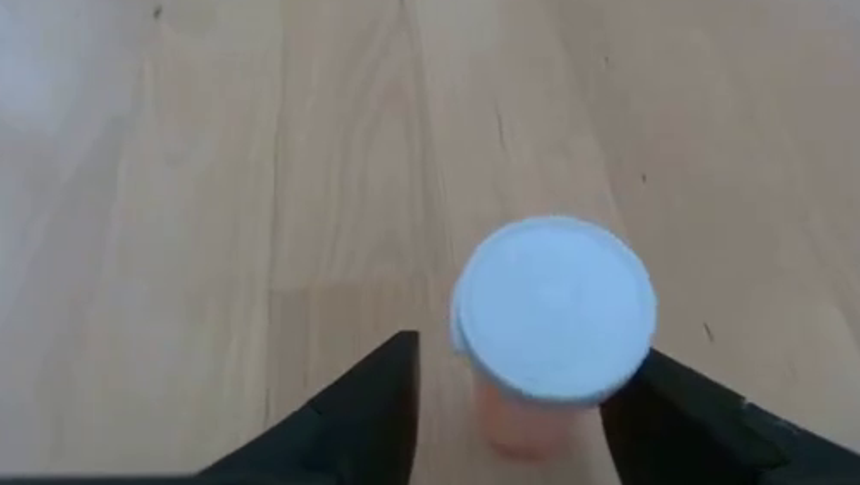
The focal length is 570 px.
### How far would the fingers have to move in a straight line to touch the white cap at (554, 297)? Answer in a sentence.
The white cap at (554, 297) sits 3.9 centimeters from the gripper's fingertips.

